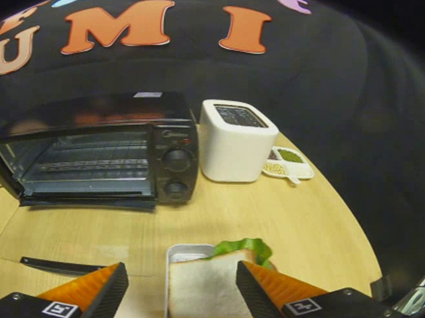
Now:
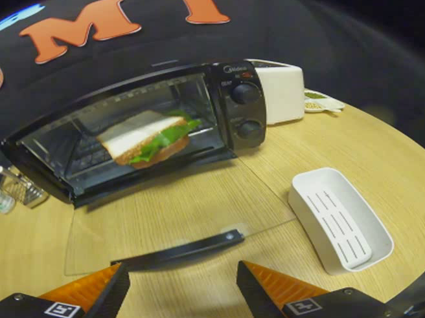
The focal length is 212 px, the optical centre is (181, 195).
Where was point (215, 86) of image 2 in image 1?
[151, 147]
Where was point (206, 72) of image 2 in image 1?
[147, 132]
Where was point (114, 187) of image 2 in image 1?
[55, 199]
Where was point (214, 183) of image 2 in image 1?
[127, 222]
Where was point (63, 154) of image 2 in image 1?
[27, 159]
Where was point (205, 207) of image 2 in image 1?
[109, 240]
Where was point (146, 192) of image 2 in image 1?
[77, 210]
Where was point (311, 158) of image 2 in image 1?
[226, 226]
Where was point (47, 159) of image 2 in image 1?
[11, 163]
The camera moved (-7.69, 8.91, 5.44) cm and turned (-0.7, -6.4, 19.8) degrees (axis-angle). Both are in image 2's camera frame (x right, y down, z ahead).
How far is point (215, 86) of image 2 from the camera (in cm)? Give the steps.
In image 1: (151, 147)
Lens distortion: too large to triangulate
Depth ≈ 22.1 cm
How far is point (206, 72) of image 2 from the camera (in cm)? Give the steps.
In image 1: (147, 132)
Lens distortion: too large to triangulate
Depth ≈ 20.6 cm
